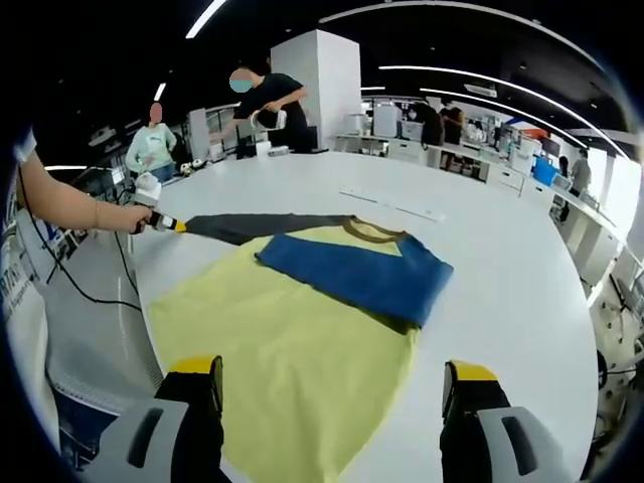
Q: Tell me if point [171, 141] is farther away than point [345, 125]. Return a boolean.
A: false
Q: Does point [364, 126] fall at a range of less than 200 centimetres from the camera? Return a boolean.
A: false
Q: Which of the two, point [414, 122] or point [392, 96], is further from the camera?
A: In terms of distance to the camera, between point [414, 122] and point [392, 96] the larger belongs to point [392, 96].
